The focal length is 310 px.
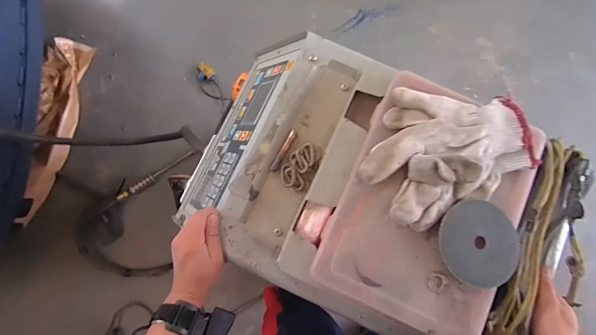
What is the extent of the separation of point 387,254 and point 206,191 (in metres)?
0.32

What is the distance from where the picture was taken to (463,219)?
0.37 metres

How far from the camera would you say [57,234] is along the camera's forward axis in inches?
53.49

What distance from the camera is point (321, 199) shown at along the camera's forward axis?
40.8cm

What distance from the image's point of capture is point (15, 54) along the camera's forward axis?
0.90m

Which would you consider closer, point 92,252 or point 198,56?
point 92,252

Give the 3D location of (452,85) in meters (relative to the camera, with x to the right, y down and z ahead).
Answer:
(0.787, -0.419, 1.553)

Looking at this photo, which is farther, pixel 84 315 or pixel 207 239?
pixel 84 315

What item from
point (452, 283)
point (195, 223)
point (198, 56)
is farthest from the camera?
point (198, 56)

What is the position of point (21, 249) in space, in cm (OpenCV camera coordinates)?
(-116.0, 34.6, 128.2)

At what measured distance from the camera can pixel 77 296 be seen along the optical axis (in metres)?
1.40

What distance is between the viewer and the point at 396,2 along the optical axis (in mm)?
1628

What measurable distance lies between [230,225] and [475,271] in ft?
1.04

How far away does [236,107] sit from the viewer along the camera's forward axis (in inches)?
23.86

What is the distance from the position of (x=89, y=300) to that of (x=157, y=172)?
692 mm

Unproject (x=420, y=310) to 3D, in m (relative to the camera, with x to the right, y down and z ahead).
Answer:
(0.145, 0.169, 0.360)

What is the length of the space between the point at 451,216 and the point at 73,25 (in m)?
1.84

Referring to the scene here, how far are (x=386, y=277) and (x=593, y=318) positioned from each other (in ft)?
5.54

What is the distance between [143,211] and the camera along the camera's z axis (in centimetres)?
134.8

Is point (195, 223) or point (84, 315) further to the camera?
point (84, 315)

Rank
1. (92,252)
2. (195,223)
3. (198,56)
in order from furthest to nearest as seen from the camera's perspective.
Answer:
(198,56)
(92,252)
(195,223)

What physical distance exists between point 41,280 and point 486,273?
167.7 centimetres

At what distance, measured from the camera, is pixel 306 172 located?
0.43 metres
